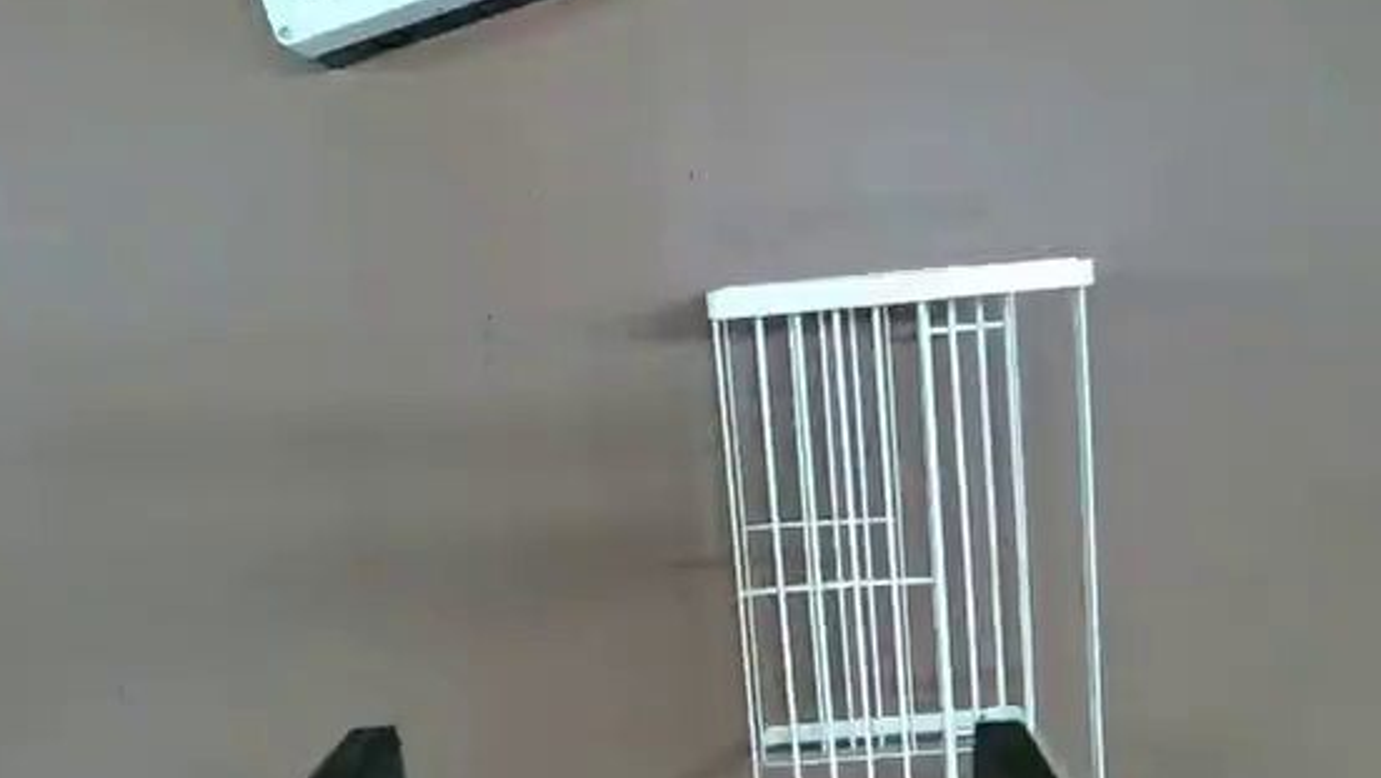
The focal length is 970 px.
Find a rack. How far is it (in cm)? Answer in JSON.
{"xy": [911, 561], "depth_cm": 63.5}
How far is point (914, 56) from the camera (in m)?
0.598
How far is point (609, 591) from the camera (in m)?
0.640
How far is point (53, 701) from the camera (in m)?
0.653
